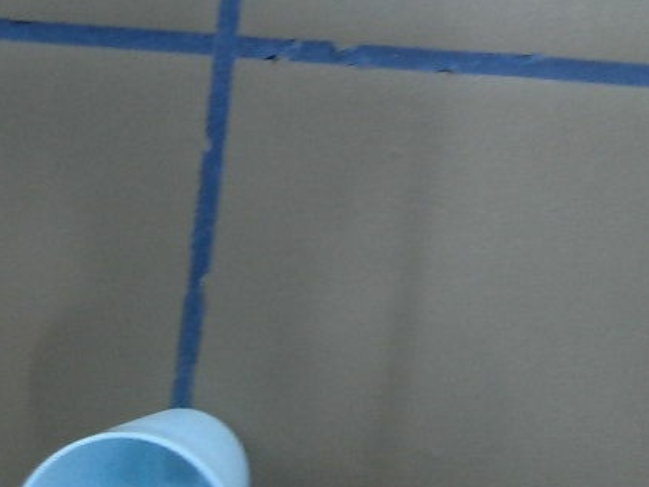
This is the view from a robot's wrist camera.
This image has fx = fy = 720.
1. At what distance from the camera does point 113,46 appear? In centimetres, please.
31.5 cm
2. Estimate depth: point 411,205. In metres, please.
0.309 m
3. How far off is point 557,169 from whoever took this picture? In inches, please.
12.1 in
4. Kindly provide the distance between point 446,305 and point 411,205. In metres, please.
0.045 m
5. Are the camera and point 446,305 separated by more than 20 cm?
yes
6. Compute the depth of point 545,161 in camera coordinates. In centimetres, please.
30.7 cm
